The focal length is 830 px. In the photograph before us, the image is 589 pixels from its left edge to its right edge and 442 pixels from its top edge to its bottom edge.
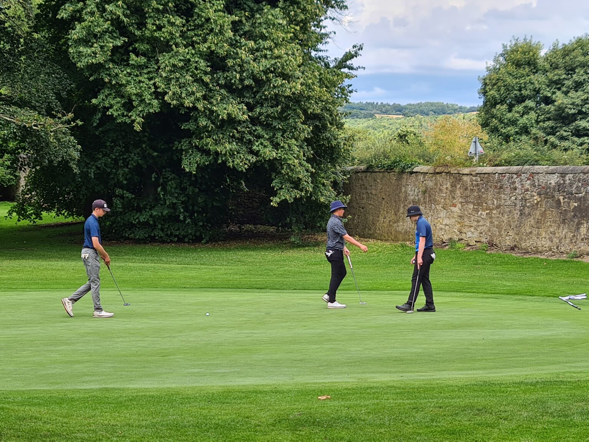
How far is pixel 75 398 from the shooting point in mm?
7169

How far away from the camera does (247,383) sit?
25.8 feet

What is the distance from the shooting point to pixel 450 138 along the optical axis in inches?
2088

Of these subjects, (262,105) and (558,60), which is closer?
(262,105)

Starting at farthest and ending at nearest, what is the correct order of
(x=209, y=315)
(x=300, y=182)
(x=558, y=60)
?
(x=558, y=60) > (x=300, y=182) > (x=209, y=315)

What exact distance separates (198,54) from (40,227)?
20.4 metres

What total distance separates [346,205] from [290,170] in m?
7.89

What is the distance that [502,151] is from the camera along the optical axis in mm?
31765

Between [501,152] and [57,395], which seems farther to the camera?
[501,152]

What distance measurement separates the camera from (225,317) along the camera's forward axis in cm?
1278

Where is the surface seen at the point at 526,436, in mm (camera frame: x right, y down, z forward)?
(1696, 1572, 6004)

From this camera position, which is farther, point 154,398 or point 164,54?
point 164,54

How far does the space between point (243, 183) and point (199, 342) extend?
23884 millimetres

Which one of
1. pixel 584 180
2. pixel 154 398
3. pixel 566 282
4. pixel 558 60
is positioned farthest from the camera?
pixel 558 60

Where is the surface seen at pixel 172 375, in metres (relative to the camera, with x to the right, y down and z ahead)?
(-1.19, 1.52, 8.22)

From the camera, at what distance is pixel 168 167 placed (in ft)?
106

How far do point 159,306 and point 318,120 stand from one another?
58.7 feet

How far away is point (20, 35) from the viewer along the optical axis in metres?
29.8

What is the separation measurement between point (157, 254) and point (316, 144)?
24.3ft

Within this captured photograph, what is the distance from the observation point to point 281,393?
24.1 ft

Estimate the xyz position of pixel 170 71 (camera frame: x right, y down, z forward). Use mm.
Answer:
(-4167, -5022, 28074)

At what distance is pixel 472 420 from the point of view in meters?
6.42

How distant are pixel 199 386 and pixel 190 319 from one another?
4884 mm
